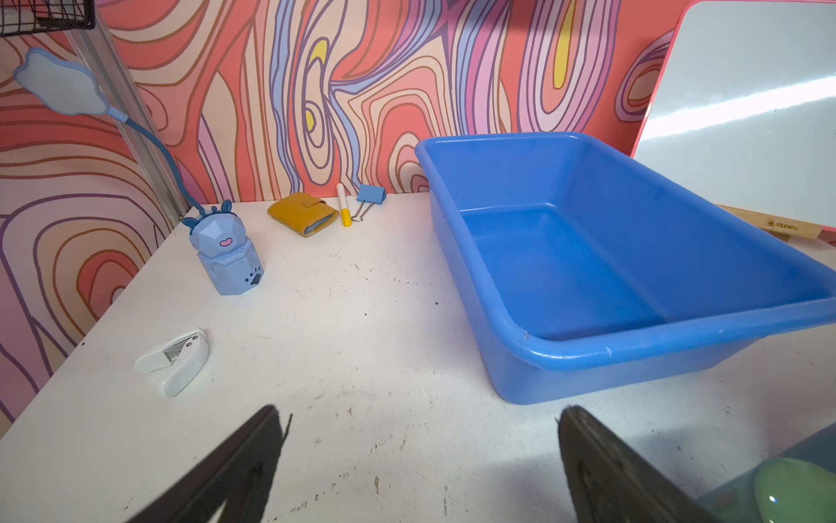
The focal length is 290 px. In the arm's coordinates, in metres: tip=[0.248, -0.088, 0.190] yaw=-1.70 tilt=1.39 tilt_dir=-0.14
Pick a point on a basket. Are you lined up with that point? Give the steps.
Basket: at (634, 349)
Where the gripper would land if it went straight down: below the image
Error right in the image: about 0.140 m
Error up in the image: about 0.071 m
Image right, in the arm's axes = (cos(yaw), sin(yaw)) = (cos(-1.70), sin(-1.70)) = (-0.129, -0.992)
Image up, in the arm's axes = (-sin(yaw), cos(yaw)) = (0.992, -0.129)
Move = error right * image right + error up * image up = 0.140 * (-0.129, -0.992) + 0.071 * (0.992, -0.129) = (0.052, -0.148) m
Target = tip + move = (0.248, -0.088) + (0.052, -0.148) = (0.300, -0.236) m
Length of the move = sqrt(0.052^2 + (-0.148)^2) = 0.157 m
Lined up (within 0.02 m)? 0.157 >= 0.02, so no
